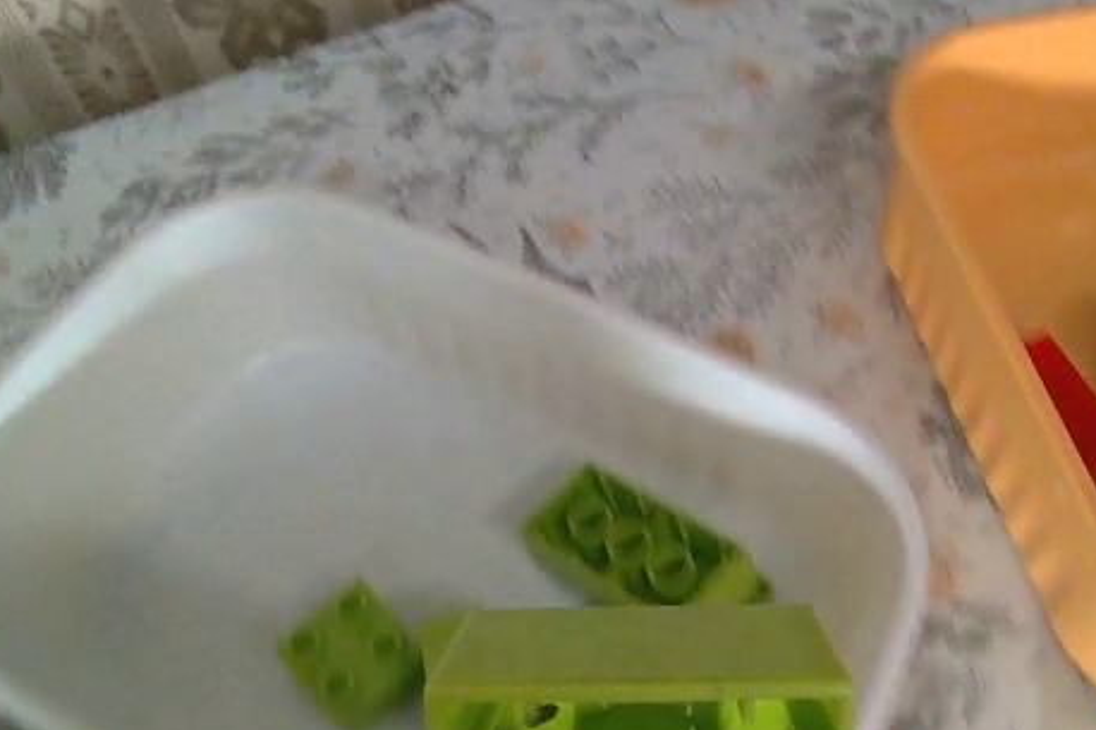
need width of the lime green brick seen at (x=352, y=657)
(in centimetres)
Approx. 3.0 cm.

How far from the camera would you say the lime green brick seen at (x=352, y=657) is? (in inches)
Approx. 10.2 in.

